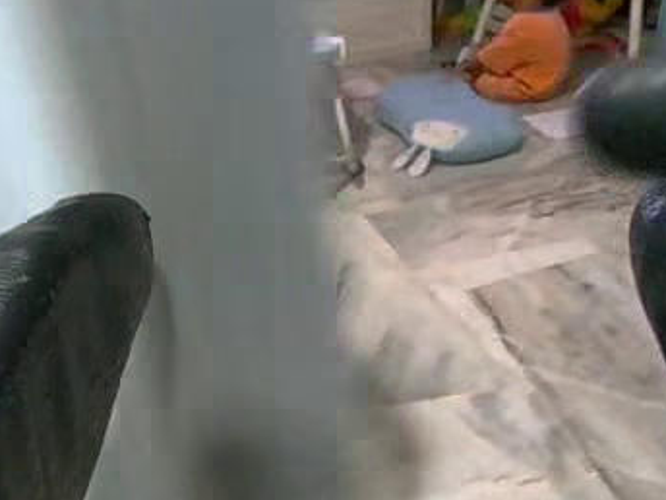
**Question:** Is pixel column 490, row 437 located more distant from the camera compared to pixel column 655, row 235? Answer yes or no.
**Answer:** Yes.

**Question:** Find the distance between pixel column 76, row 254 and the camera. Use meters.
**Answer:** About 0.078 metres.

**Question:** Work out how far pixel column 481, row 435 is from the camera's viewpoint. Use meters.
**Answer:** About 1.185 metres.

**Question:** Say the depth of pixel column 103, row 241. Use meters.
**Answer:** About 0.087 metres.

